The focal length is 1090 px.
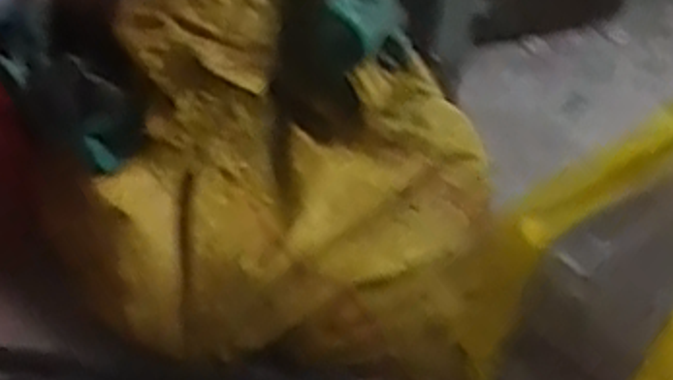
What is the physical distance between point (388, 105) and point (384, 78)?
0.060 ft

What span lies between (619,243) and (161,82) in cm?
27.5

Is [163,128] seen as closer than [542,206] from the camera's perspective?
No

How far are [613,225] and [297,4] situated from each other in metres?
0.26

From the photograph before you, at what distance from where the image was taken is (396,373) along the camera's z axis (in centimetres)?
66.3

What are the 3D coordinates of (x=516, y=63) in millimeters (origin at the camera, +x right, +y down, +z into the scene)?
(149, -105, 912)

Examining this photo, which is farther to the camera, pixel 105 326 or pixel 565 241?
pixel 105 326

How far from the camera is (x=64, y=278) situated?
0.68 m

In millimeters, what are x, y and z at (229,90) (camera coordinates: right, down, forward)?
(-66, -62, 675)

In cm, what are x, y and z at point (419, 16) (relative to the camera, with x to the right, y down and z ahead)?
(5.6, -11.6, 73.3)

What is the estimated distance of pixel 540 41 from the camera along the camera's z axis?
93.4 centimetres

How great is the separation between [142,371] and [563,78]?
451 millimetres

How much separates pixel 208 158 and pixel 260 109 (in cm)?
5.4

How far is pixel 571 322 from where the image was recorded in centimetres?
57.2

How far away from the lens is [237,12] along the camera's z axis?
686mm

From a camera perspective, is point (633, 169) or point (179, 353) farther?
point (179, 353)

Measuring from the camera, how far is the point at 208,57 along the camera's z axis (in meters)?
0.66

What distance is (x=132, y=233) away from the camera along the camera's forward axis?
2.175 feet

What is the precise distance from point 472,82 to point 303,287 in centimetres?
30.2

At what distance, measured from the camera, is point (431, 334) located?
0.67 m

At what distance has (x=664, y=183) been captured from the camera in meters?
0.56
